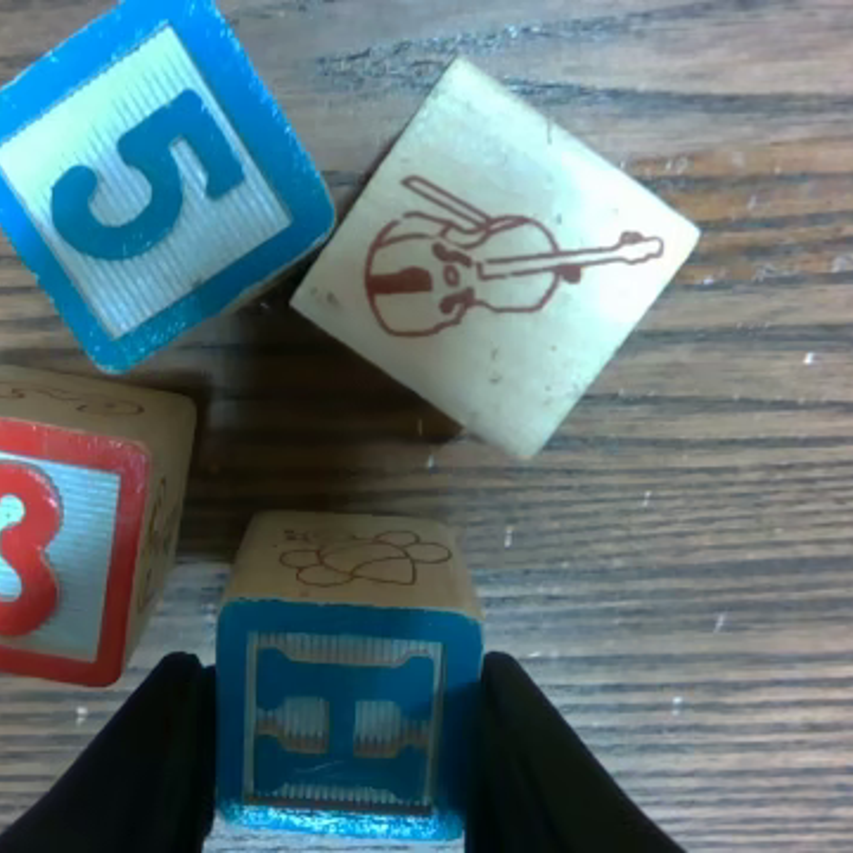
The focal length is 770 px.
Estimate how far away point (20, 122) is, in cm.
7.6
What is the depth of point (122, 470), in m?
0.082
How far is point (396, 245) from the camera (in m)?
0.077
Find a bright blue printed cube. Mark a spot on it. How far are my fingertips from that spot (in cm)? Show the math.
Where the fingertips would meet: at (310, 700), depth ≈ 9.5 cm
Bright blue printed cube: at (133, 162), depth ≈ 7.6 cm
Ahead = object depth - fingertip depth = 7.6 - 9.5 = -1.9 cm
Right of the fingertips ≈ -1.7 cm
Down from the fingertips ≈ -6.0 cm
Total distance = √(ahead² + right² + down²) = √((-1.9)² + (-1.7)² + (-6.0)²) = 6.5 cm
